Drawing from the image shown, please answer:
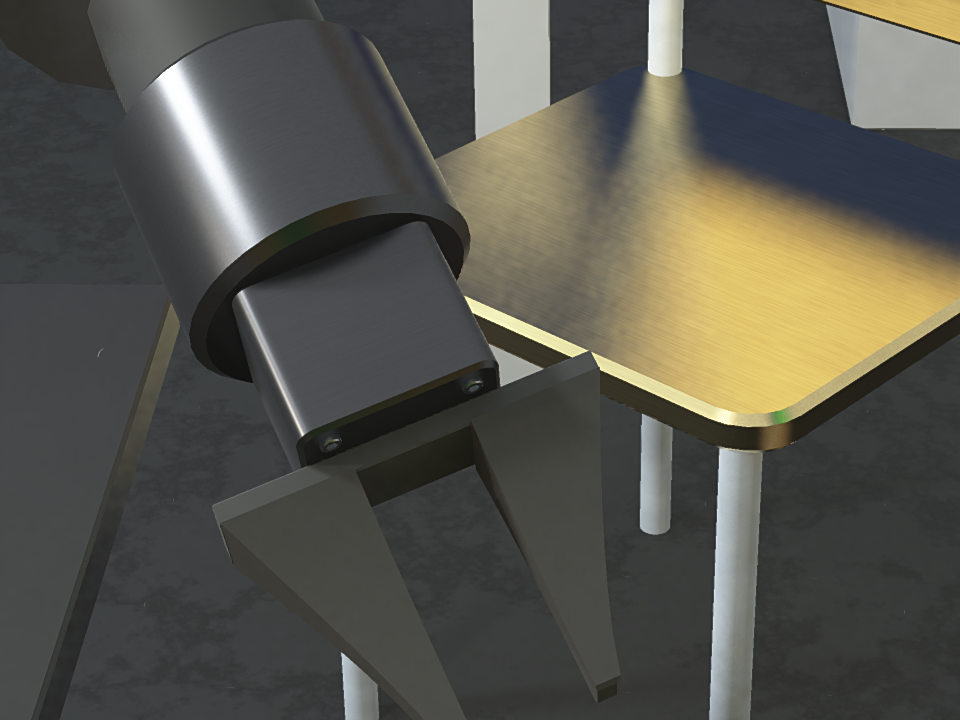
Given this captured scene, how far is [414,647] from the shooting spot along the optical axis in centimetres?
51.7

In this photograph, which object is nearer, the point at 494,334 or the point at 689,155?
the point at 494,334

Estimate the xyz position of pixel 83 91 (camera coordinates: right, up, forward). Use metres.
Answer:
(-0.515, 0.349, 3.129)

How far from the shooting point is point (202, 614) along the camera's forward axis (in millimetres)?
2137

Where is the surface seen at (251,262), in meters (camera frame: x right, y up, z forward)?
(-0.051, 0.022, 0.537)

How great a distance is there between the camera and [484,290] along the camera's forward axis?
5.530 feet

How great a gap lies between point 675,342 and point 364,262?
42.78 inches

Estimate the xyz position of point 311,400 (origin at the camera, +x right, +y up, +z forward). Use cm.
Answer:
(-3.7, -0.9, 52.7)

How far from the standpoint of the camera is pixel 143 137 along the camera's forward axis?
1.843 feet

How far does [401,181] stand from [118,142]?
0.074 metres

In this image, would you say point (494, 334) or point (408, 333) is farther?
point (494, 334)

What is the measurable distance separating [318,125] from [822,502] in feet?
5.812

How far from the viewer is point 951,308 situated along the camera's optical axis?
1655mm

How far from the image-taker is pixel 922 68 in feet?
9.628

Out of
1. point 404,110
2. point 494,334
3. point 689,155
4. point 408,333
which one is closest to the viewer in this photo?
point 408,333

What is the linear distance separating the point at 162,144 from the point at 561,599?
0.463 feet

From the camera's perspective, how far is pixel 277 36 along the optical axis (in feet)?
1.837

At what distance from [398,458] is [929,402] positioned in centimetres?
194.6

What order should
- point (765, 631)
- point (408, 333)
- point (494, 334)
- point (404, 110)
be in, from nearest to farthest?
point (408, 333), point (404, 110), point (494, 334), point (765, 631)

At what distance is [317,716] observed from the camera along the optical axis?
6.594 ft

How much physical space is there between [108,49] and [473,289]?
3.608 ft

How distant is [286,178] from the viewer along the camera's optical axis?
54.0 cm

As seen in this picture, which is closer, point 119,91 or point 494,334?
point 119,91
